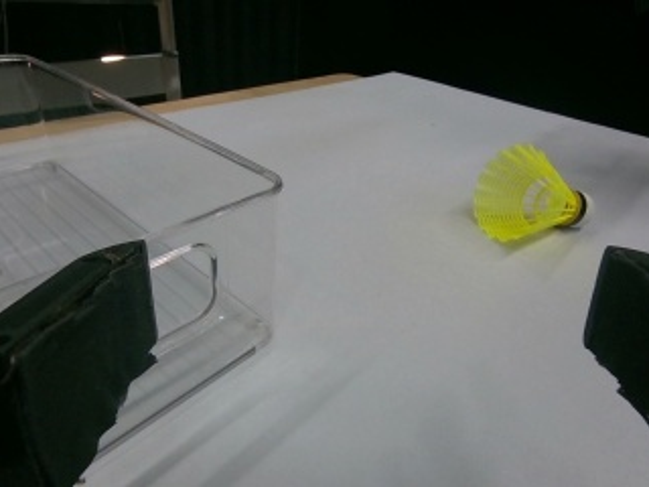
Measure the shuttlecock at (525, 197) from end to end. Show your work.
Actual size ≈ 6.4 cm
Edge pixels: (485, 234), (557, 169)
Size in the image = √((557 - 485)² + (234 - 169)²) = 97 px
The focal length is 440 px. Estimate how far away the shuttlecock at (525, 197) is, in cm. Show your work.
Depth = focal length · actual size / size in the image = 440 · 6.4 / 97 = 29.0 cm
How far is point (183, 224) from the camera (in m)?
0.135
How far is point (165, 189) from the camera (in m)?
0.226
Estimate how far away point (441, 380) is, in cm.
19.3
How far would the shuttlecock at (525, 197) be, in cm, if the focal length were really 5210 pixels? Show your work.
Depth = focal length · actual size / size in the image = 5210 · 6.4 / 97 = 343.8 cm
